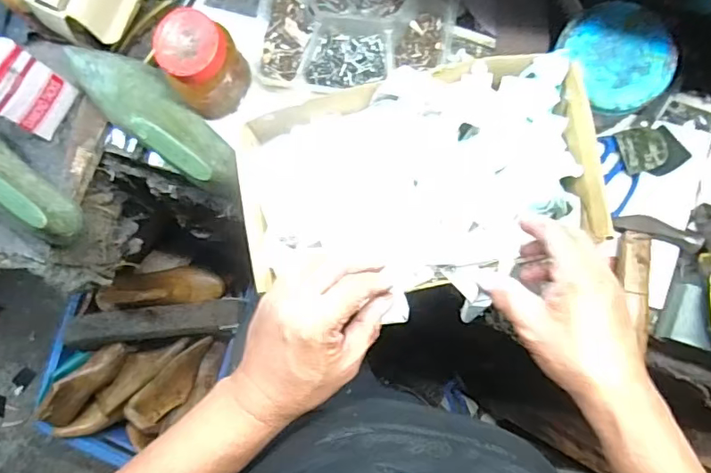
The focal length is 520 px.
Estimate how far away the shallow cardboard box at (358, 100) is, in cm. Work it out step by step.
Opposite edges: (240, 195), (596, 141)
Actual size ≈ 34.4 cm
Apparent size = √((596 - 240)² + (195 - 141)²) = 360 px
Distance = focal length × actual size / apparent size = 520 × 34.4 / 360 = 49.7 cm
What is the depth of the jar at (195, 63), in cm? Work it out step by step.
Opposite edges: (167, 12), (235, 111)
Actual size ≈ 13.0 cm
Apparent size = √((235 - 167)² + (111 - 12)²) = 120 px
Distance = focal length × actual size / apparent size = 520 × 13.0 / 120 = 56.3 cm
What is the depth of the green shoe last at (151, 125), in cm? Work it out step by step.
Opposite edges: (61, 48), (237, 175)
Actual size ≈ 23.9 cm
Apparent size = √((237 - 61)² + (175 - 48)²) = 217 px
Distance = focal length × actual size / apparent size = 520 × 23.9 / 217 = 57.3 cm
